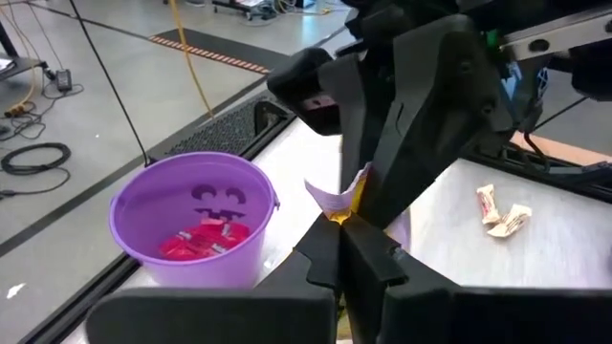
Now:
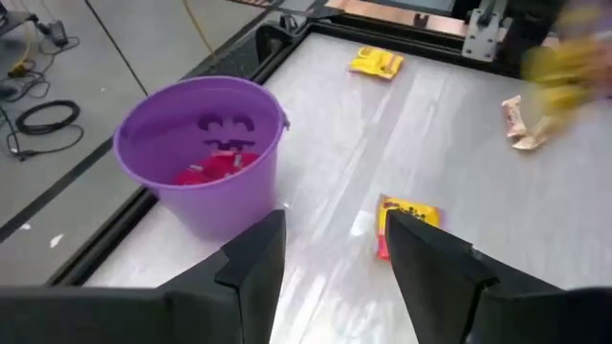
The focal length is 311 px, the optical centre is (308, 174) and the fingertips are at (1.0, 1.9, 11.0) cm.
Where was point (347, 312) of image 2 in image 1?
out of view
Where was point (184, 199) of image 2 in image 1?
[170, 273]
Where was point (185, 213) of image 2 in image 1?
[171, 285]
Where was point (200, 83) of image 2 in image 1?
[198, 157]
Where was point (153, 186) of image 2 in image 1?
[140, 257]
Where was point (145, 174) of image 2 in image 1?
[134, 243]
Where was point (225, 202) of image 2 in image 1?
[210, 277]
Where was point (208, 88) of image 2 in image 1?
[206, 162]
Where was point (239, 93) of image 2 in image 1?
[234, 169]
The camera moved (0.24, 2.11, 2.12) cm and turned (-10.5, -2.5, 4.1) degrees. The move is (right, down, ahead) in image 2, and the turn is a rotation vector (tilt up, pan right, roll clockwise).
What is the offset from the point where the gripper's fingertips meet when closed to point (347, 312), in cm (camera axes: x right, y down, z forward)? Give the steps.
Same point in image 1: out of view, so can't triangulate
Depth ≈ 28.5 cm
Right of the camera ≈ 3.6 cm
Down from the camera ≈ 12.8 cm
From the fingertips = (right, down, depth) − fingertips = (3.6, 12.8, 28.5) − (1.0, 1.9, 11.0) = (2.6, 10.9, 17.5) cm
Between the fingers? no
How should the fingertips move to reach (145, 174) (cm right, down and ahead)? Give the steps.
Same point in image 1: (134, 243)
Lens distortion: small
Corrected for the turn = (134, 243) rotated by (10.5, 2.5, -4.1) degrees = (159, 195)
Disparity in y = 195 − 174 = 21 px
Pixels from centre = 195 − 174 = 21 px
Depth = (focal length × move down − pixels from centre × move ahead) / disparity = (311 × 2.11 − 21 × 2.12) / 21 = (656.21 − 44.52) / 21 = 611.69 / 21 = 29.1 cm
Right of the camera = (x − centre x) × depth / focal length = (145 − 308) × 29.1 / 311 = -15.3 cm
Down from the camera = (y − centre y) × depth / focal length = (174 − 174) × 29.1 / 311 = 0.0 cm
From the fingertips = (right, down, depth) − fingertips = (-15.3, 0.0, 29.1) − (1.0, 1.9, 11.0) = (-16.3, -1.9, 18.1) cm
Between the fingers? no
